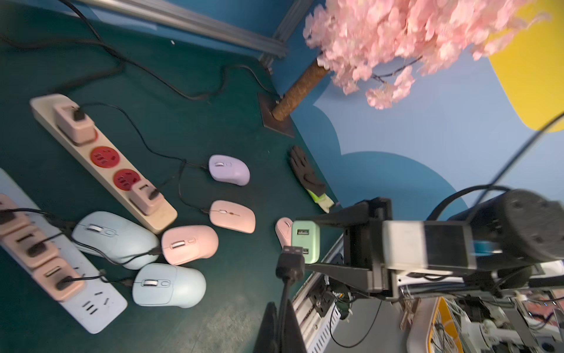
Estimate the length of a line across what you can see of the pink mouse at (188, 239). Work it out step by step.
Real size: about 5.5 cm
Opposite edges: (185, 226), (193, 259)
Size in the image = sqrt((193 - 185)^2 + (259 - 226)^2) = 34 px
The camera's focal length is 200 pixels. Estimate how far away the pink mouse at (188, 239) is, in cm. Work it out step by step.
Distance from the camera = focal length * real size / size in the image = 200 * 5.5 / 34 = 32.4 cm
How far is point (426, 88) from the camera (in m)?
0.555
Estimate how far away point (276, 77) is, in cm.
78.6
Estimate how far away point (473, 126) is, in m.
0.524
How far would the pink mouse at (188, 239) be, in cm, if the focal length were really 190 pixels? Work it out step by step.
Distance from the camera = focal length * real size / size in the image = 190 * 5.5 / 34 = 30.7 cm
